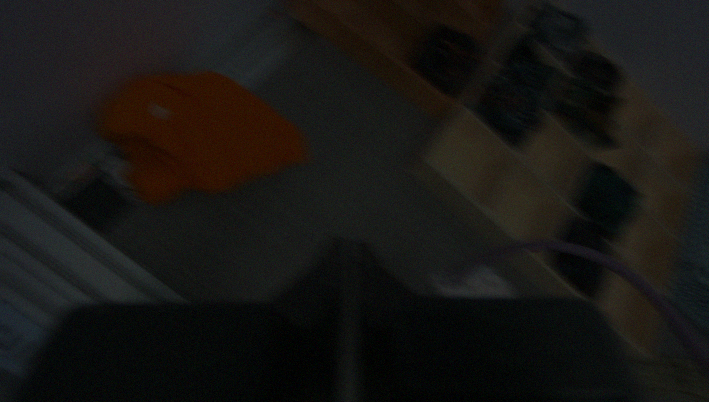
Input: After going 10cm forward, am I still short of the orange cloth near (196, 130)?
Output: yes
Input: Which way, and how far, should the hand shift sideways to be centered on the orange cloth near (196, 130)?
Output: left 15.3cm
